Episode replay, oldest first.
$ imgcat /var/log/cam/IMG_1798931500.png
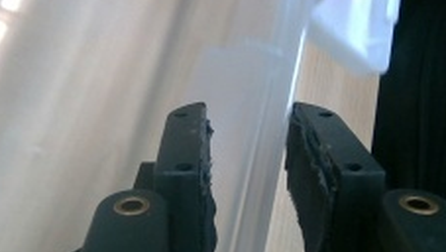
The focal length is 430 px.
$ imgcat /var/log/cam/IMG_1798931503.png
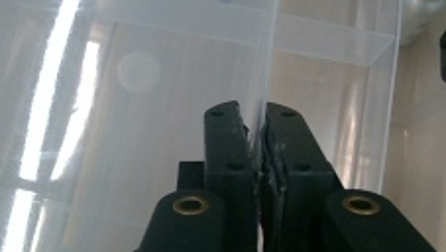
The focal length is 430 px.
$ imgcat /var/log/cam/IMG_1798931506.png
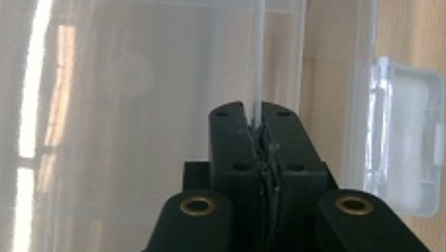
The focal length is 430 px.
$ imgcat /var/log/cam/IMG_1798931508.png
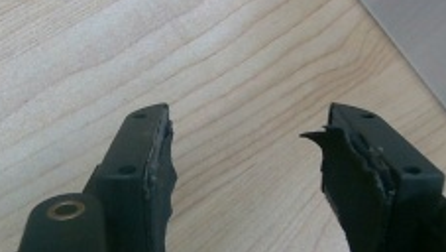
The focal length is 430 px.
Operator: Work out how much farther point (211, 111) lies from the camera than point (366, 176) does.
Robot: 85 mm.
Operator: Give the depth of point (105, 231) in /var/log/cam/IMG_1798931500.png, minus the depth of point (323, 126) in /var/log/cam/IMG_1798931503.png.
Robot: -237 mm.
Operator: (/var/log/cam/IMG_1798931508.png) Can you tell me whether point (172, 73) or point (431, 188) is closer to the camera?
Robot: Point (431, 188).
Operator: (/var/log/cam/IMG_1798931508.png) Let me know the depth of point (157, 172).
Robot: 89 mm.
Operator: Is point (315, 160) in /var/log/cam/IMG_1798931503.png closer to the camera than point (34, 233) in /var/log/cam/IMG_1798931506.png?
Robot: Yes.
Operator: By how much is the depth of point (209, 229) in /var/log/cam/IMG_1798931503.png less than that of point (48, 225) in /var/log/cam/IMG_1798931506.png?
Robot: 152 mm.
